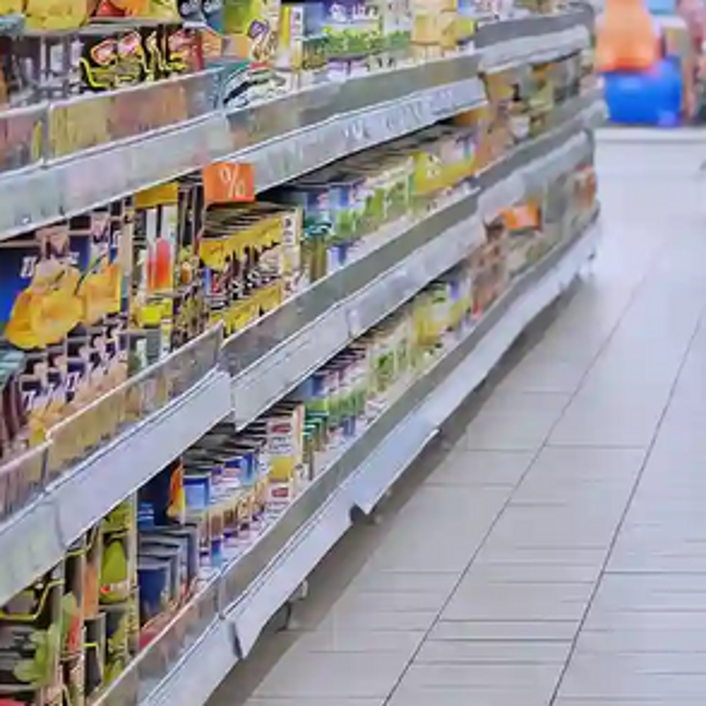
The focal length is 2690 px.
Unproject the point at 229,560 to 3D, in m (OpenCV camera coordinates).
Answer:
(-0.20, 0.33, 4.36)

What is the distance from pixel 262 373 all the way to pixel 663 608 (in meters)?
1.04

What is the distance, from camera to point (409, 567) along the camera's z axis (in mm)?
5512

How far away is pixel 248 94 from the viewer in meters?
4.52

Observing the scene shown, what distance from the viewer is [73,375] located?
336cm

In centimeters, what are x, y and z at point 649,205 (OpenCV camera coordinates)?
(153, -76, 1380)

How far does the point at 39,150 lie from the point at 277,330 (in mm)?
1653

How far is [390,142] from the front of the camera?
6666 millimetres

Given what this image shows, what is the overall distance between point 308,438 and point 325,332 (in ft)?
0.68

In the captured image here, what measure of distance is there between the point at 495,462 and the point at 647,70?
39.1 ft

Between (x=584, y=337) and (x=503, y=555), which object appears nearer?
(x=503, y=555)

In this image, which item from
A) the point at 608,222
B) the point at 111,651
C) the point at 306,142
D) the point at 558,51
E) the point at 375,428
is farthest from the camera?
the point at 608,222

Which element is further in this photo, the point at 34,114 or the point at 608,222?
the point at 608,222

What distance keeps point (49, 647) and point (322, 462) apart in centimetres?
195

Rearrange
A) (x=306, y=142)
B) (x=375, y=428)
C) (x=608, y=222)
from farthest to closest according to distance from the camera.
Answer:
(x=608, y=222) > (x=375, y=428) > (x=306, y=142)

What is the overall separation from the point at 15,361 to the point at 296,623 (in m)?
2.01

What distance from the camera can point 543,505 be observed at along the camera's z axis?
20.2ft

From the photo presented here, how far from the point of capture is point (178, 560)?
406 cm

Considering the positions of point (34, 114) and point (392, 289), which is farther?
point (392, 289)

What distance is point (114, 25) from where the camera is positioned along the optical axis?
3.51 m

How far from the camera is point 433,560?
5.58 m

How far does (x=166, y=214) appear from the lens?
152 inches

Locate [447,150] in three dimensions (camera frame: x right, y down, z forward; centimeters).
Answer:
(25, -52, 695)
